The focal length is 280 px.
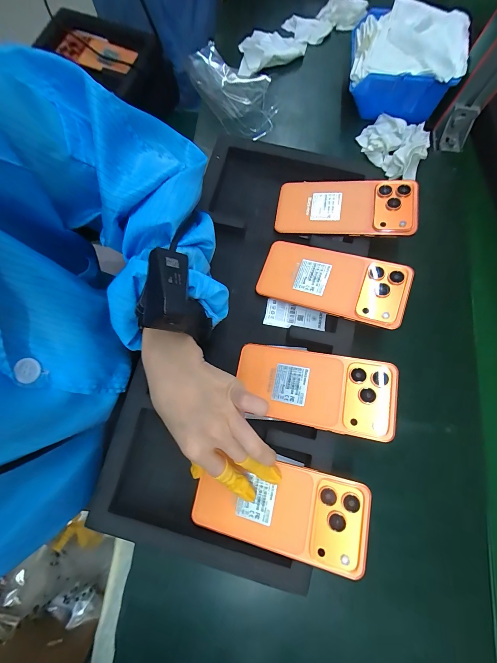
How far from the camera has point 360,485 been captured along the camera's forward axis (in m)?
0.259

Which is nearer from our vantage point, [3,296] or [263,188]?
[3,296]

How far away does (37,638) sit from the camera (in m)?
0.602

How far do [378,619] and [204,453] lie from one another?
0.838ft

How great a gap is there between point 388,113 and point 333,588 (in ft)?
1.936

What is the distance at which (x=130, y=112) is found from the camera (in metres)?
0.233

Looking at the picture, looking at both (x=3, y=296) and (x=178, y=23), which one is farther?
(x=178, y=23)

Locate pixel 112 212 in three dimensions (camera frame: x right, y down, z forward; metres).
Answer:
(-0.116, -0.101, 0.237)

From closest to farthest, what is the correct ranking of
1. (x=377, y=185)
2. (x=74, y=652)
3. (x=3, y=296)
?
(x=3, y=296)
(x=377, y=185)
(x=74, y=652)

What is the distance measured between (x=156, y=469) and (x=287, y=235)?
12.24 inches

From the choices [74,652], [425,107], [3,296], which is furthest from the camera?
[74,652]

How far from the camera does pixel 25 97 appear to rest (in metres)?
0.193

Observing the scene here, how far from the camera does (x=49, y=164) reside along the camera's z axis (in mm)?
206

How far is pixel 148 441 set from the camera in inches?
12.13

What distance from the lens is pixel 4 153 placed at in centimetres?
18.4

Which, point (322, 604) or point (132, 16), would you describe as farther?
point (132, 16)

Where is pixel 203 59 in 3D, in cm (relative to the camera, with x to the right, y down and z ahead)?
(-6.5, -39.7, 40.8)

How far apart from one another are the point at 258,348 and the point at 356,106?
1.256ft

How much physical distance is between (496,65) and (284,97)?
0.862ft

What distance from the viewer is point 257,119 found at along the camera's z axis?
41.4 centimetres

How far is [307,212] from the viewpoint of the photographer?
36.2 centimetres

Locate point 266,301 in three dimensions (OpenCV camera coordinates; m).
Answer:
(0.023, -0.036, 0.344)

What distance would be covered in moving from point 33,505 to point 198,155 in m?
0.350
